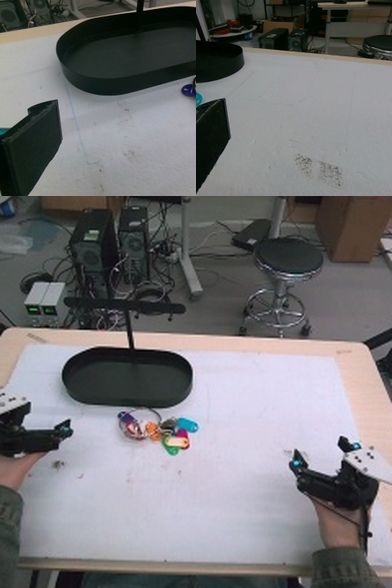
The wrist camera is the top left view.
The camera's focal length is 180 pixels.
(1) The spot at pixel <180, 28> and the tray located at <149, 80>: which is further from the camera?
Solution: spot at pixel <180, 28>
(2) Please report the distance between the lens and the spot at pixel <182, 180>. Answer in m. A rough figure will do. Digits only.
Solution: 0.15
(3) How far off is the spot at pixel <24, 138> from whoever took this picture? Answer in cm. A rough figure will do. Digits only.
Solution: 6
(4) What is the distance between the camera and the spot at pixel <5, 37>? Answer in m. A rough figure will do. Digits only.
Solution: 0.39
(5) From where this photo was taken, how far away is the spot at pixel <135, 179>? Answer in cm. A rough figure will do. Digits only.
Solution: 16
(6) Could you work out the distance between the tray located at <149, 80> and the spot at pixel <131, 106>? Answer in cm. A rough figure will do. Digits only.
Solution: 4
